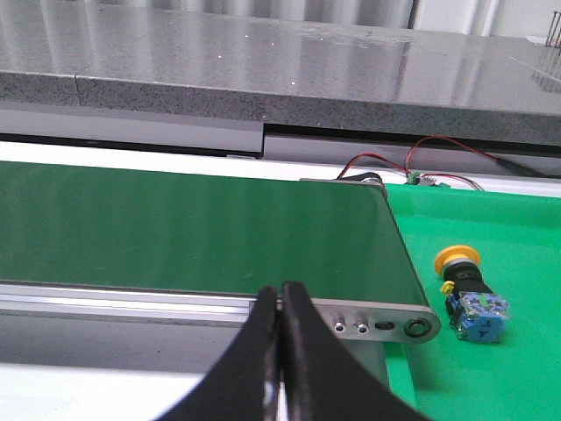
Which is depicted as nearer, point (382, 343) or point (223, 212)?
point (382, 343)

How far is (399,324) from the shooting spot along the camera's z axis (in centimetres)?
25.3

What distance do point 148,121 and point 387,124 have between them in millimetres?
292

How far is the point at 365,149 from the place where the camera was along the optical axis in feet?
1.791

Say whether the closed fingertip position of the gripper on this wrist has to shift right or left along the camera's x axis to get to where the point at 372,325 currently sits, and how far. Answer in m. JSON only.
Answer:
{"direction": "right", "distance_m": 0.051}

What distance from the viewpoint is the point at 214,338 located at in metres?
0.280

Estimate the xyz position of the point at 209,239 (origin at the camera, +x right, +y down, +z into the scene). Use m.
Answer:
(-0.052, 0.027, 0.299)

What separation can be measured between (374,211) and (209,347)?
0.531ft

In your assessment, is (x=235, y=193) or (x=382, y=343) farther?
(x=235, y=193)

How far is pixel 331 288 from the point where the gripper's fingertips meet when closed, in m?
0.150

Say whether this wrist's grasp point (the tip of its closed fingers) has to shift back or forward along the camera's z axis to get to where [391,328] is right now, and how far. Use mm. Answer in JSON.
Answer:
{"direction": "forward", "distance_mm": 137}

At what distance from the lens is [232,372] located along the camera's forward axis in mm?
74

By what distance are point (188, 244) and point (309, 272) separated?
3.37 inches

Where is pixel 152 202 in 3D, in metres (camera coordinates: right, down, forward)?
(-0.102, 0.001, 0.333)

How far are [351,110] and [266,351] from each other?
456 mm

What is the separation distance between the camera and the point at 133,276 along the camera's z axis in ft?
0.864

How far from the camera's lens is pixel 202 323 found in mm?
262

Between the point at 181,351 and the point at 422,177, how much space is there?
34.3 cm

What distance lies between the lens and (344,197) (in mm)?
359

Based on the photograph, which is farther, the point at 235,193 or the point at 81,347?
the point at 235,193

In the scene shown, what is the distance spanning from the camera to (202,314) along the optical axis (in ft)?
0.843

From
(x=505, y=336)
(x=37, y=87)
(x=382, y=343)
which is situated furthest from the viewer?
(x=37, y=87)

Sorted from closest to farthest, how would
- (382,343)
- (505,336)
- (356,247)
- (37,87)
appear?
1. (382,343)
2. (356,247)
3. (505,336)
4. (37,87)

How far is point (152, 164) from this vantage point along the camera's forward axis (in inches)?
20.63

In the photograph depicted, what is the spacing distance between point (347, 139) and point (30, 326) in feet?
1.295

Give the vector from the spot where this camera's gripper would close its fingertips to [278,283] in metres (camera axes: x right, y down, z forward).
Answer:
(-0.004, 0.019, 0.148)

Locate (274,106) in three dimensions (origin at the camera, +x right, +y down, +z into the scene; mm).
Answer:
(-11, -112, 509)
